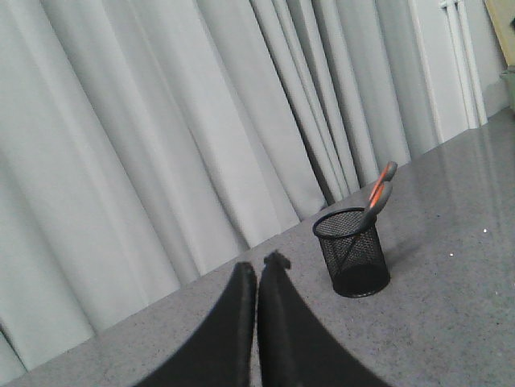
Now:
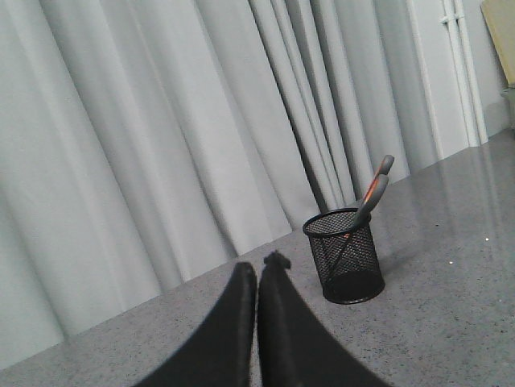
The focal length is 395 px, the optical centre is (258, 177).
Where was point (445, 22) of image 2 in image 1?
[444, 7]
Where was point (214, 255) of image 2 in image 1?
[227, 249]
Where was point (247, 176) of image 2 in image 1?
[255, 173]
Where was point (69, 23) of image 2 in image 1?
[78, 35]
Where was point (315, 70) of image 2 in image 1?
[317, 63]
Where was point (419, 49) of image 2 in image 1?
[419, 35]
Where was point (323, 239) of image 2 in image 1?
[332, 240]
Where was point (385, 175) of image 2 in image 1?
[389, 181]
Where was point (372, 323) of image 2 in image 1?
[379, 316]
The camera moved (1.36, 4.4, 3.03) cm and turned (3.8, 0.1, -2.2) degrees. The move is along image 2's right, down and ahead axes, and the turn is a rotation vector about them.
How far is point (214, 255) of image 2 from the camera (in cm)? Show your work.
Same point in image 1: (227, 249)
Lens distortion: small
Corrected for the turn = (227, 249) rotated by (-3.8, -0.1, 2.2) degrees = (223, 275)
Disparity in y = 275 - 255 = 20 px
Pixels from centre = 275 - 177 = 98 px
Depth = (focal length * move down - pixels from centre * move ahead) / disparity = (395 * 4.4 - 98 * 3.03) / 20 = (1738 - 296.94) / 20 = 1441.06 / 20 = 72.1 cm
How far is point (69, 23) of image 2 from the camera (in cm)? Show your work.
Same point in image 1: (78, 35)
Lens distortion: small
Corrected for the turn = (78, 35) rotated by (-3.8, -0.1, 2.2) degrees = (86, 57)
Disparity in y = 57 - 23 = 34 px
Pixels from centre = 57 - 177 = -120 px
Depth = (focal length * move down - pixels from centre * move ahead) / disparity = (395 * 4.4 - (-120) * 3.03) / 34 = (1738 - (-363.6)) / 34 = 2101.6 / 34 = 61.8 cm
